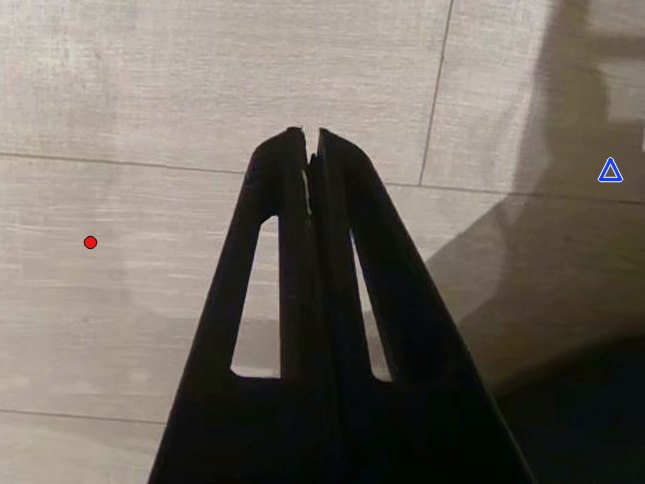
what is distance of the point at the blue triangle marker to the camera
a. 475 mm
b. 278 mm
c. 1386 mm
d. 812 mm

a. 475 mm

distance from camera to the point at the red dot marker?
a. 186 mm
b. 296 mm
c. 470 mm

c. 470 mm

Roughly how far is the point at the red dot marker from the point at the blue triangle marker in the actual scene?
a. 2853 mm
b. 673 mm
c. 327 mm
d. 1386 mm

c. 327 mm

